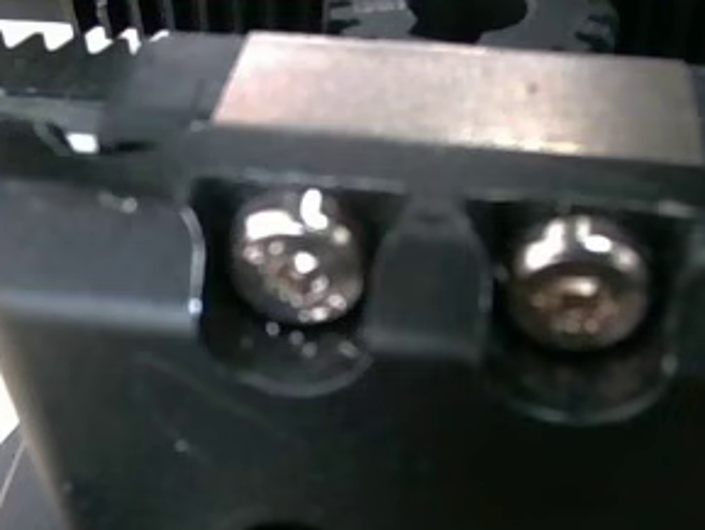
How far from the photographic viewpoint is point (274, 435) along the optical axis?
48 mm

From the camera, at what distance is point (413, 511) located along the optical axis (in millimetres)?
49

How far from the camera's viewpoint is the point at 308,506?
5.0cm

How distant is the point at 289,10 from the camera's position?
6.8 cm

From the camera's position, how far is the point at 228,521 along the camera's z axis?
0.167 feet

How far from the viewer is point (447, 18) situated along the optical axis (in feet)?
0.21

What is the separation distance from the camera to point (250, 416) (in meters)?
0.05

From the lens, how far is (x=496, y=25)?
0.07 m

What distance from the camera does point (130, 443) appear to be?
0.05 meters
